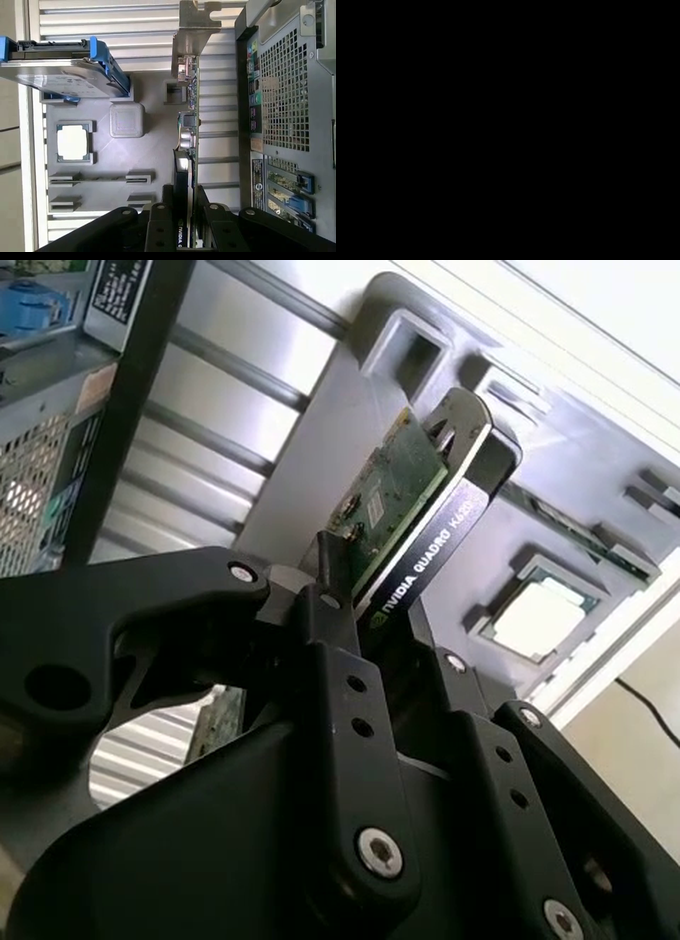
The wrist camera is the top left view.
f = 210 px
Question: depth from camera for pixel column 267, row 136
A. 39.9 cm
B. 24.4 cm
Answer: B.

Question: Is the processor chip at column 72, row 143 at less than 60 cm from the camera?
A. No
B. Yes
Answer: B.

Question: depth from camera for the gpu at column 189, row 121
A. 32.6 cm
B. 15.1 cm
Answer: B.

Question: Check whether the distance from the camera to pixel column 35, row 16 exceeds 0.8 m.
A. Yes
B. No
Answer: B.

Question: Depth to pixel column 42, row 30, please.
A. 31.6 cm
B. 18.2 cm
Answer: A.

